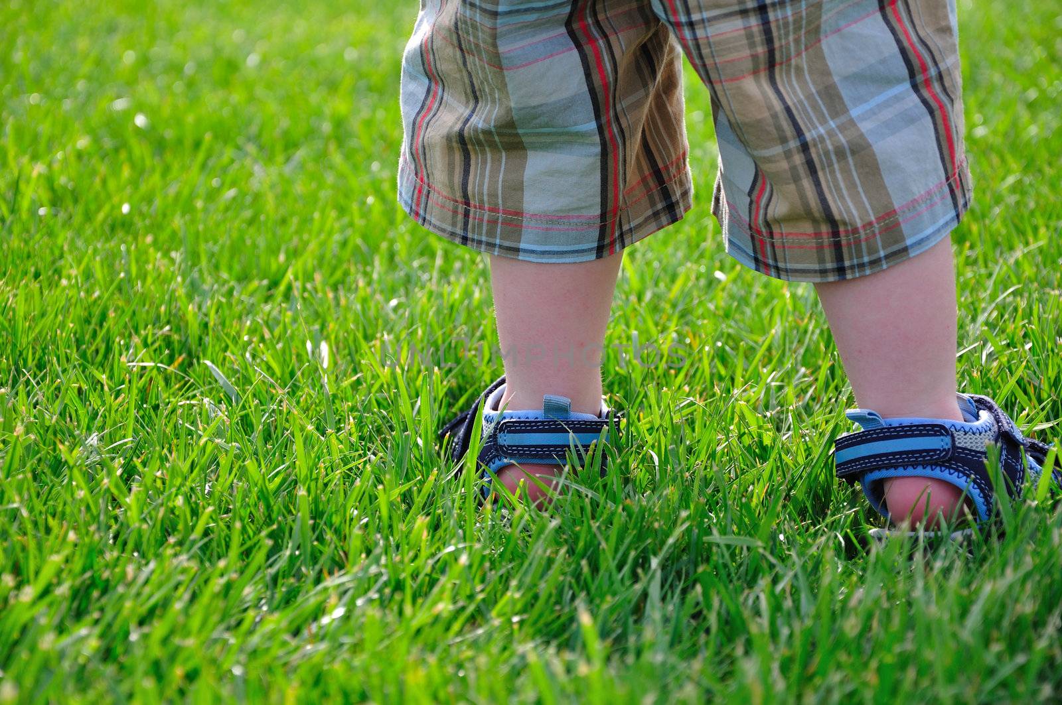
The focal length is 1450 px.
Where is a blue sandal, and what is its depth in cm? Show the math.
Position in the image: (940, 453)
Edges: (834, 453), (1061, 468)
Span in the image = sqrt((1061 - 834)**2 + (468 - 453)**2) = 227 px
Physical span ~ 9.5 cm
Distance from the camera = focal length * physical span / span in the image = 1450 * 9.5 / 227 = 60.7 cm
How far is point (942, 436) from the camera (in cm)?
59.9
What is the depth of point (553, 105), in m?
0.60
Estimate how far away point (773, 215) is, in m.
0.59
